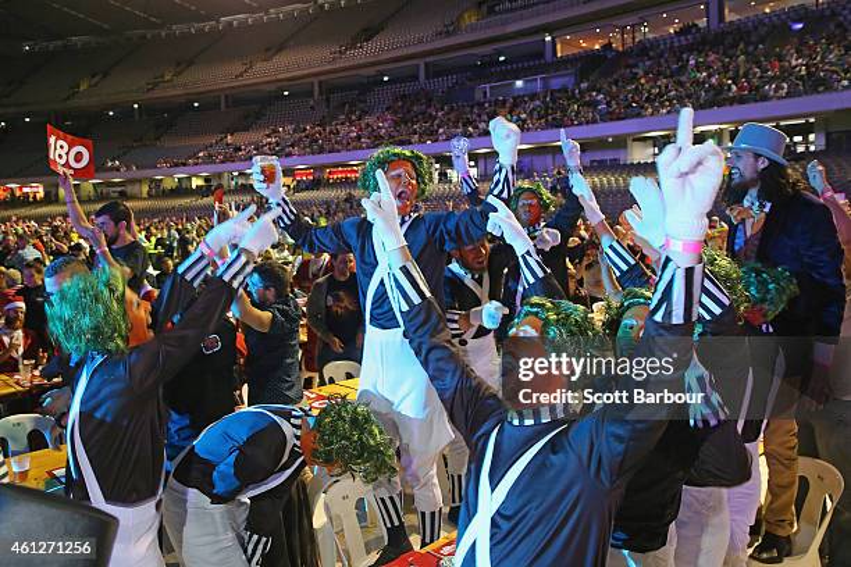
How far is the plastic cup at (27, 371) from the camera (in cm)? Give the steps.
Edges: (27, 359), (24, 386)
Actual size ≈ 23.7 cm
Size in pixels = √((27 − 24)² + (386 − 359)²) = 27 px
Focal length ≈ 690 px
Distance = focal length × actual size / size in pixels = 690 × 23.7 / 27 = 605.7 cm
